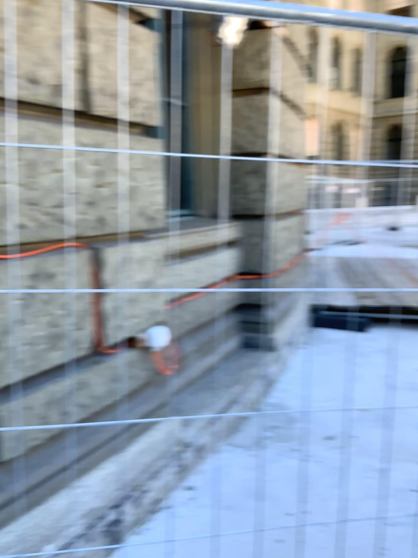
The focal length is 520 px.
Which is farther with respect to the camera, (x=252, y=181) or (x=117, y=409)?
(x=252, y=181)

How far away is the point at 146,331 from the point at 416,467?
1.86 metres

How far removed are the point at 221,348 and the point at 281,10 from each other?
127 inches

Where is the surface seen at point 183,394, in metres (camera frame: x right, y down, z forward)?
(-0.16, 0.73, 3.33)

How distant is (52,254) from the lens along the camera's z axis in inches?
81.4

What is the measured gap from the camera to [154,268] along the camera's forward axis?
116 inches

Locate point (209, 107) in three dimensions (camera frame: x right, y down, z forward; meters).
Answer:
(0.00, -1.40, 4.22)

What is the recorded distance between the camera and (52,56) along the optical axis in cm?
198

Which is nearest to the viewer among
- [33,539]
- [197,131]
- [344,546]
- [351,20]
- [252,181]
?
[351,20]

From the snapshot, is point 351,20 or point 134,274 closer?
point 351,20

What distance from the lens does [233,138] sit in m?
4.36

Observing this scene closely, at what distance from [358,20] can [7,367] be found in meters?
1.59

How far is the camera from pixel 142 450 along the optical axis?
2.61m

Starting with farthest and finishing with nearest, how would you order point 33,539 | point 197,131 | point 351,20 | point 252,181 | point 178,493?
point 252,181 > point 197,131 > point 178,493 > point 33,539 > point 351,20

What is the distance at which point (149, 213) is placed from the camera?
2.63 meters

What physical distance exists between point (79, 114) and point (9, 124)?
49cm

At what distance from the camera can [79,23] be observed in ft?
6.98

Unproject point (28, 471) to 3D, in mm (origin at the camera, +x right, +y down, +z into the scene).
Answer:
(-701, 749, 2049)

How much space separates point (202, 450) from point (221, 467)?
170mm

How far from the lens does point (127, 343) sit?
2.57 m

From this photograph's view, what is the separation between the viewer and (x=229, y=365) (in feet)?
13.1

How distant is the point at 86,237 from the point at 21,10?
34.7 inches

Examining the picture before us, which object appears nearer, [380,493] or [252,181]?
[380,493]
